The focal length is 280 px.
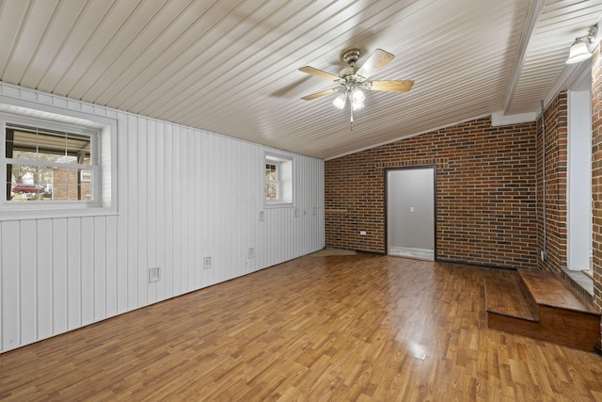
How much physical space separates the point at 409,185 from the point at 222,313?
554 cm

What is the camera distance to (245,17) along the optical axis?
6.09 feet

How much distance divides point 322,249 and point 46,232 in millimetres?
5400

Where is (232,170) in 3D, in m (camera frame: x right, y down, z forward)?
(-1.13, -0.50, 4.59)

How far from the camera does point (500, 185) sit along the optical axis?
5090mm

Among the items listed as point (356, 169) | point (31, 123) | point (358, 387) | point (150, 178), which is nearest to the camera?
point (358, 387)

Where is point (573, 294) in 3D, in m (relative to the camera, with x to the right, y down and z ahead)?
(2.79, 0.95, 2.84)

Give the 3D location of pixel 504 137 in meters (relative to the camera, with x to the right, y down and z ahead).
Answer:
(3.68, -1.14, 5.02)

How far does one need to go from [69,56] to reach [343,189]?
5.59 metres

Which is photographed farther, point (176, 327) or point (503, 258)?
point (503, 258)

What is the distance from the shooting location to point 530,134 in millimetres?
4848

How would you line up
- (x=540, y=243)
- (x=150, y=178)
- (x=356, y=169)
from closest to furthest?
(x=150, y=178) < (x=540, y=243) < (x=356, y=169)

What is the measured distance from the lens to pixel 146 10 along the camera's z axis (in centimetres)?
170

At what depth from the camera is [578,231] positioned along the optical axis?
3.31 m

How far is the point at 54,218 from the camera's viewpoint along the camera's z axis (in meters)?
2.71

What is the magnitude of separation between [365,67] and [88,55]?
2.12 metres

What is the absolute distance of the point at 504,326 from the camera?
275 cm

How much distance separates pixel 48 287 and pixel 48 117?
5.55ft

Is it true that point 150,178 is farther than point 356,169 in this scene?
No

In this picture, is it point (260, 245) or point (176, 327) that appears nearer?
point (176, 327)

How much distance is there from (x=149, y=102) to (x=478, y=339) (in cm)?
410

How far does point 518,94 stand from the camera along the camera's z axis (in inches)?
151

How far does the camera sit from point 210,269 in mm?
4203
